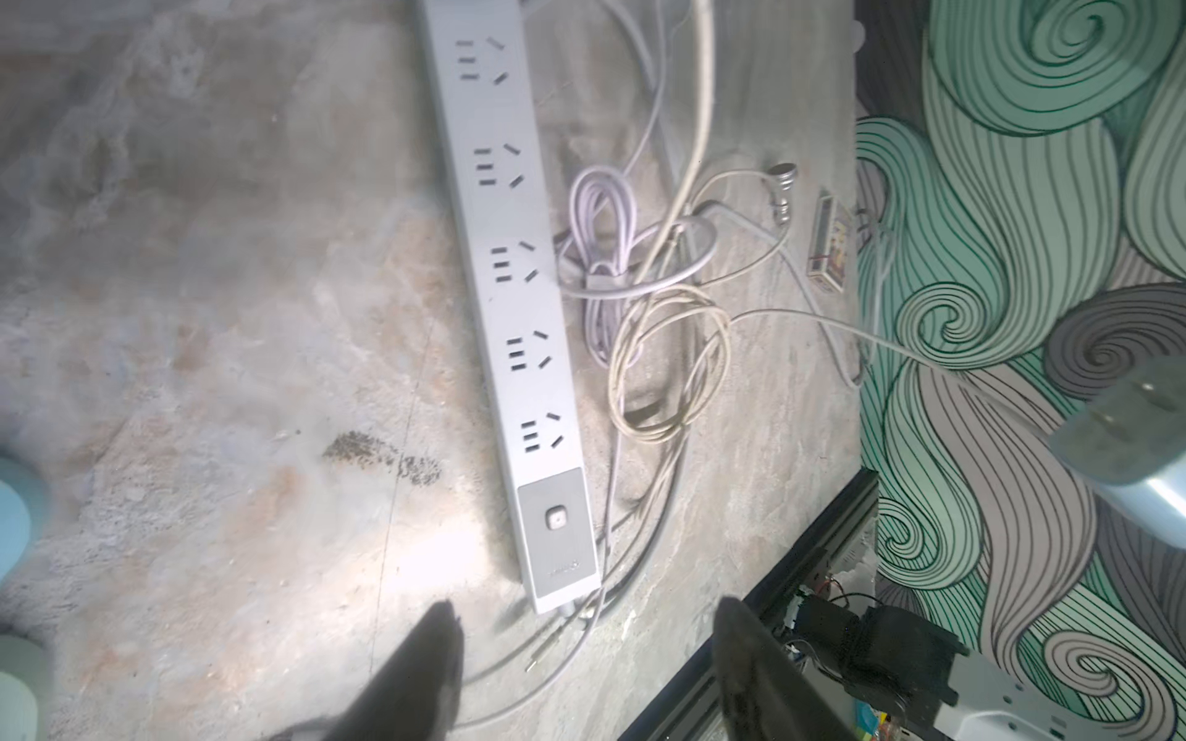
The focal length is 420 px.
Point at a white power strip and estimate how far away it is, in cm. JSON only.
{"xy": [471, 34], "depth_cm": 19.0}
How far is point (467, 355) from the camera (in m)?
0.232
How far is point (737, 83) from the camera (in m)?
0.366
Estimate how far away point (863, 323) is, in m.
0.590
